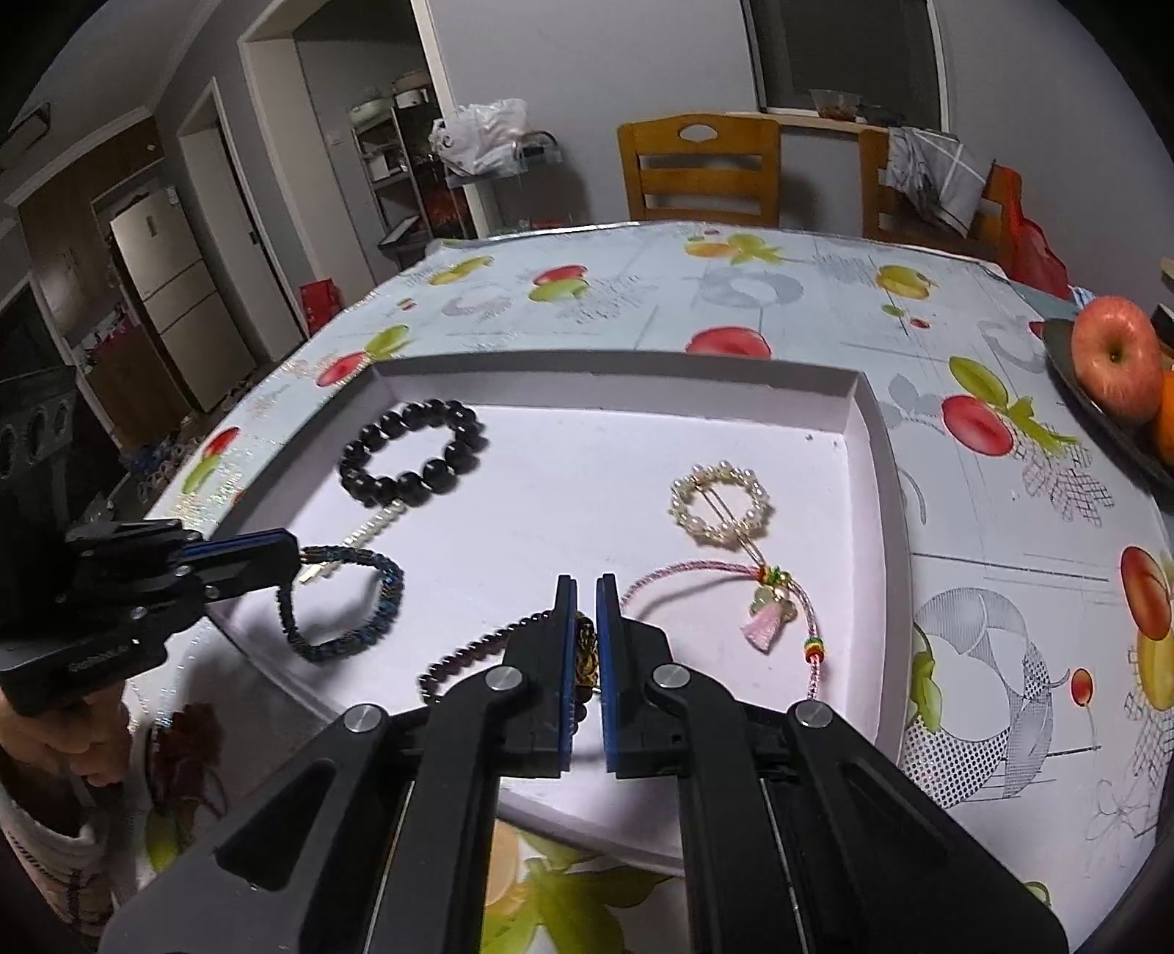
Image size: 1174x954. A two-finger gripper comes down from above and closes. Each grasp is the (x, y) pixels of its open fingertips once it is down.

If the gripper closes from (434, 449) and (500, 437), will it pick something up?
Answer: Yes

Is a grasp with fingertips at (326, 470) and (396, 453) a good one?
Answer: No

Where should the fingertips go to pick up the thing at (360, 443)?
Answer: [[330, 498], [390, 467]]

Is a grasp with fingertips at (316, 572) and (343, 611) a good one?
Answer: Yes

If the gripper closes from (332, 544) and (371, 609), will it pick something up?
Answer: Yes

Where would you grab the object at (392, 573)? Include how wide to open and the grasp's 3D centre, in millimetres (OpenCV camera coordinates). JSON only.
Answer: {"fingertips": [[316, 579], [340, 608]], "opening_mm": 27, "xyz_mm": [-114, 50, 175]}

